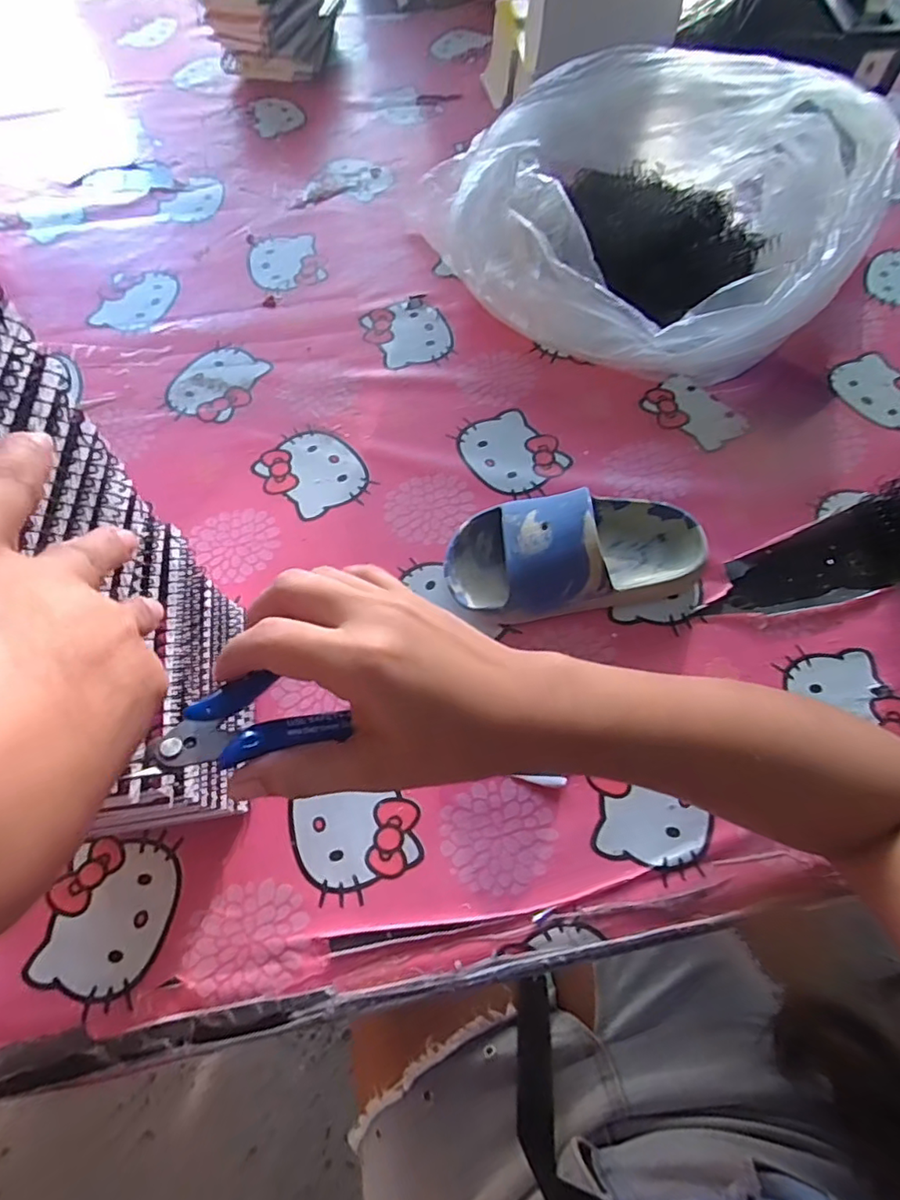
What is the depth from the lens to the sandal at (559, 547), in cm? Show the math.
Edges: (444, 573), (703, 530)
Physical size across the line of sight ≈ 17.7 cm
Size in the image = √((703 - 444)² + (573 - 530)²) = 263 px
Focal length ≈ 580 px
Distance from the camera = focal length · physical size / size in the image = 580 · 17.7 / 263 = 39.0 cm
